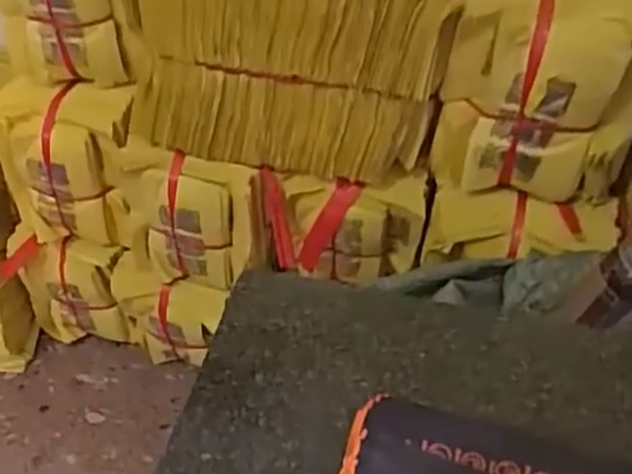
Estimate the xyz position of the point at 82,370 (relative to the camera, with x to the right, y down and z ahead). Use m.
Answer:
(-0.469, 0.267, 1.381)

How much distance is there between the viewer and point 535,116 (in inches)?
36.53

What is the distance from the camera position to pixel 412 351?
0.434 meters

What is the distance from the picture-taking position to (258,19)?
973mm

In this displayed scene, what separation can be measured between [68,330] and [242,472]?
1.154m

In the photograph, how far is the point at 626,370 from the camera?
43.3 centimetres

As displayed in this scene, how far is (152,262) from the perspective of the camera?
3.999 feet

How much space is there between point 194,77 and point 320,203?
0.845 ft

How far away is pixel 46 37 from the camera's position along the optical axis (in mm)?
1104

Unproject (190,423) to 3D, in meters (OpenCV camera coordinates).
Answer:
(-0.069, 0.103, 0.382)

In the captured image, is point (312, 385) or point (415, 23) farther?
point (415, 23)

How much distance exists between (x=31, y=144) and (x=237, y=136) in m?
0.353

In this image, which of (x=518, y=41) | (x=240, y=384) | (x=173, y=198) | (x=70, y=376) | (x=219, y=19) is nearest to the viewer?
(x=240, y=384)

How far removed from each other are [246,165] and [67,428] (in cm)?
61.3

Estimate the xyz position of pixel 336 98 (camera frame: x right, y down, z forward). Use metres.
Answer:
(0.024, -0.181, 0.988)

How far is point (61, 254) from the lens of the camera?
1251mm

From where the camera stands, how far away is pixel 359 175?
1049 millimetres

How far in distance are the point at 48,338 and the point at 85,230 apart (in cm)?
33.2

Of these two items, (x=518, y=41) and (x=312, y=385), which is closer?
(x=312, y=385)

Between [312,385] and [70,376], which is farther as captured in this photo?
[70,376]

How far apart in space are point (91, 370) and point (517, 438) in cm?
115.1

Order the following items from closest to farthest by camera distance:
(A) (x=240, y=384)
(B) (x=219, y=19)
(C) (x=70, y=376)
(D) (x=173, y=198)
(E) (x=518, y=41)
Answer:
(A) (x=240, y=384) < (E) (x=518, y=41) < (B) (x=219, y=19) < (D) (x=173, y=198) < (C) (x=70, y=376)

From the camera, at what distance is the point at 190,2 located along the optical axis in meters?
0.970
